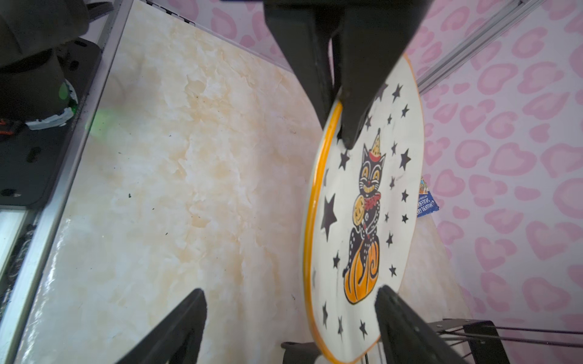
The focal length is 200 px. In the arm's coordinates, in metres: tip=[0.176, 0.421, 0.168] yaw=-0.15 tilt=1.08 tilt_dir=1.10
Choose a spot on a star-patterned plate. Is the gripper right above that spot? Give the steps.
Star-patterned plate: pixel (361, 214)
Where the gripper would land: (210, 305)
Error right in the picture ≈ 0.073 m
Error up in the picture ≈ 0.055 m
Picture right, in the arm's axes = (cos(yaw), sin(yaw)) = (cos(-0.15), sin(-0.15)) = (0.989, -0.149)
Picture up, in the arm's axes = (-sin(yaw), cos(yaw)) = (0.149, 0.989)
Move = error right × picture right + error up × picture up = 0.073 × (0.989, -0.149) + 0.055 × (0.149, 0.989) = (0.080, 0.044) m
Target = tip + move = (0.176, 0.421) + (0.080, 0.044) = (0.256, 0.465) m
Length of the move = √(0.080² + 0.044²) = 0.091 m
Lined up (within 0.02 m)? 0.091 ≥ 0.02, so no
